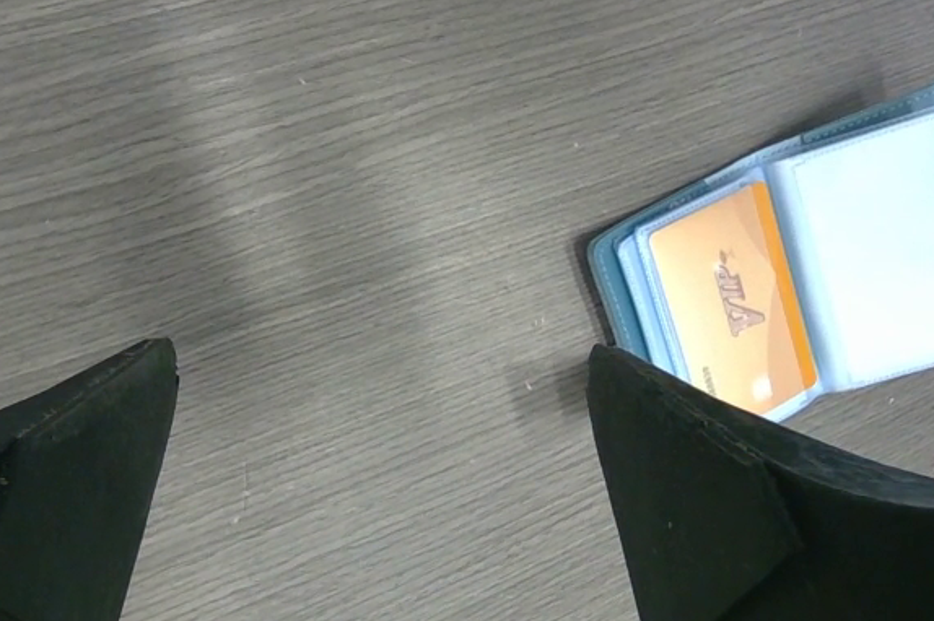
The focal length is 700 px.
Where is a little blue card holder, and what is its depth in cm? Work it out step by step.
Position in the image: (806, 280)
Opposite edges: (768, 147), (848, 387)
Apparent span = √((848 − 768)² + (387 − 147)²) = 253 px
Real span ≈ 9.9 cm
Depth = focal length × real span / apparent span = 700 × 9.9 / 253 = 27.4 cm
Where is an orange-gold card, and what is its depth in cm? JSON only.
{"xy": [720, 247], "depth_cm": 25.4}
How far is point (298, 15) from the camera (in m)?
0.213
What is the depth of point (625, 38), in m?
0.246
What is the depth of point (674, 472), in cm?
10.4
